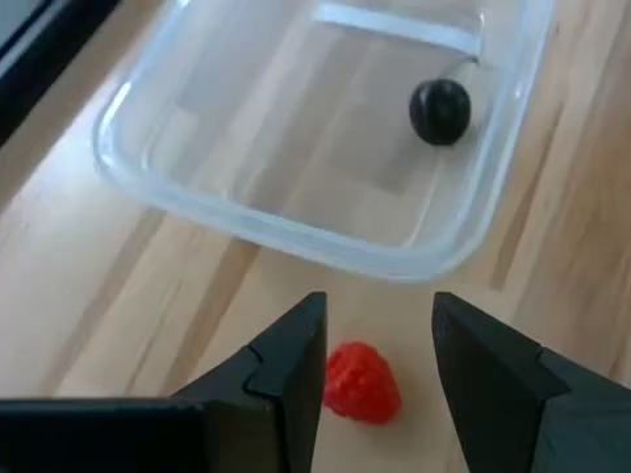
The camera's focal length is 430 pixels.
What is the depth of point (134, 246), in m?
0.17
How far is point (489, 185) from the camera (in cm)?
17.0
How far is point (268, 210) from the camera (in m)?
0.17
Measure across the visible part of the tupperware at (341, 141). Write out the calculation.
Physical size: about 18.9 cm
Edges: (92, 141), (515, 141)
Size in the image = 515 - 92 = 423 px
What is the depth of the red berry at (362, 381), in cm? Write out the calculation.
Physical size: about 2.5 cm
Edges: (362, 342), (362, 422)
Size in the image = 422 - 342 = 80 px
Distance = focal length * physical size / size in the image = 430 * 2.5 / 80 = 13.4 cm
